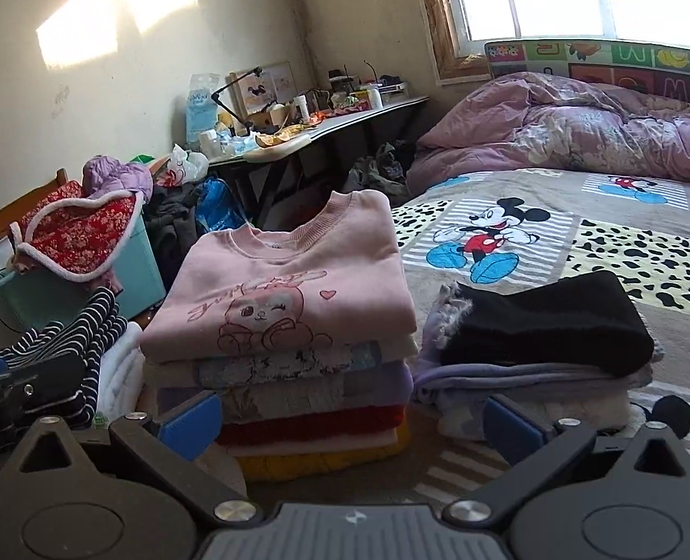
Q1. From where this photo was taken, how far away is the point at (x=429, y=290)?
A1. 0.665m

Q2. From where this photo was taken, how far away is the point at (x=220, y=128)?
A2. 1.434m

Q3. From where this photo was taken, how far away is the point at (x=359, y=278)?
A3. 0.298m

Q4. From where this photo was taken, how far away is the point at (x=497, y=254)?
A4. 0.721m

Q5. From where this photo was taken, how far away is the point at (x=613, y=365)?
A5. 0.329m

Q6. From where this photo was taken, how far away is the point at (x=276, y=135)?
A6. 1.236m

